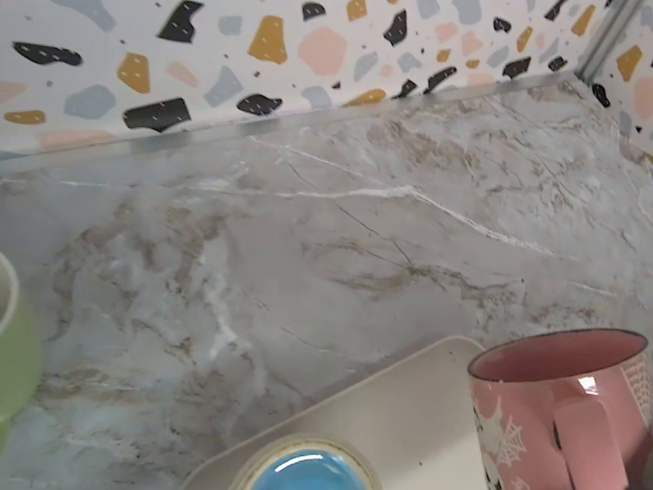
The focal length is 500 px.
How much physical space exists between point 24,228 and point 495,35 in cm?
55.7

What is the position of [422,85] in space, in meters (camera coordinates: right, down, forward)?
(0.134, -0.204, 0.675)

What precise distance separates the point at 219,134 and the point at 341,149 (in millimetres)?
125

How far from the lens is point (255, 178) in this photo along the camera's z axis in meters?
0.532

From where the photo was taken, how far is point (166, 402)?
1.331 feet

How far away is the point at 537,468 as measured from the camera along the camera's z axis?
191mm

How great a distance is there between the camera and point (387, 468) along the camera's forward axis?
39.1cm

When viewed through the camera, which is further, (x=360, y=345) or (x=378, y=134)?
(x=378, y=134)

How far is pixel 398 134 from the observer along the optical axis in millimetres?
601

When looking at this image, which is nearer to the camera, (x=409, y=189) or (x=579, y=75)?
(x=409, y=189)

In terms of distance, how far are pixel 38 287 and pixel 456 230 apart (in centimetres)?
36.0

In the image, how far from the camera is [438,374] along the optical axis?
435 millimetres

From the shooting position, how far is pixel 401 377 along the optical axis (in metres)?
0.430

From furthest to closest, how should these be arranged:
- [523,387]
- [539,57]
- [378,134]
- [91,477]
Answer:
1. [539,57]
2. [378,134]
3. [91,477]
4. [523,387]

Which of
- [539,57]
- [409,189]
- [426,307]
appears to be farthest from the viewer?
[539,57]

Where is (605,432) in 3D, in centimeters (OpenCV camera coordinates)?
(9.5, 6.1, 15.4)

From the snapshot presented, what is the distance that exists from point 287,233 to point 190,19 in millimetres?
194

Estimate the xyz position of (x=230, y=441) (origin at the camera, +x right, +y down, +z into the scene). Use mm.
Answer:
(-64, 133, 395)

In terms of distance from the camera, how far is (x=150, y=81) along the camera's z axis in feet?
1.712

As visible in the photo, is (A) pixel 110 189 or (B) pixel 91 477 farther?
(A) pixel 110 189

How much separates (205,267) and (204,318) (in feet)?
0.148

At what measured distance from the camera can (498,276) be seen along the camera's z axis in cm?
50.8

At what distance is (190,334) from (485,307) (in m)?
0.266
